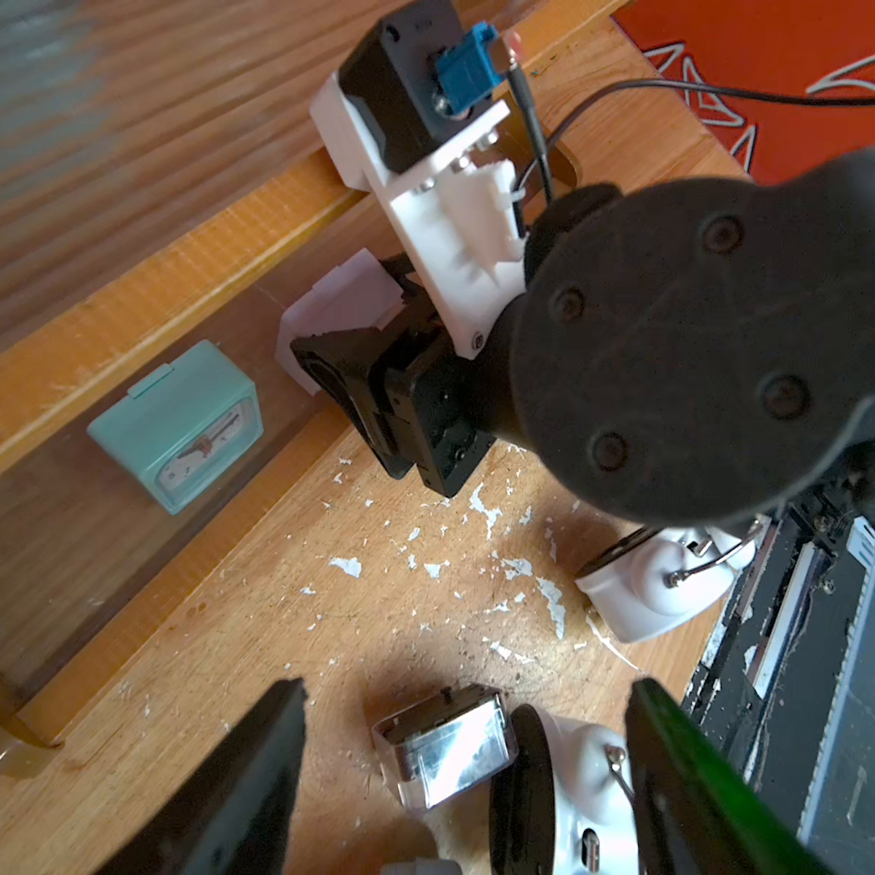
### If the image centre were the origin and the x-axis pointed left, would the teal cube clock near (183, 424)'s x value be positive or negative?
positive

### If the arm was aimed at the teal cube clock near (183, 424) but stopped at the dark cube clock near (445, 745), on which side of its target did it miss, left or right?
right

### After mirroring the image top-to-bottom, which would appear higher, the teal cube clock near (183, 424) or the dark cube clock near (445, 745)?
the dark cube clock

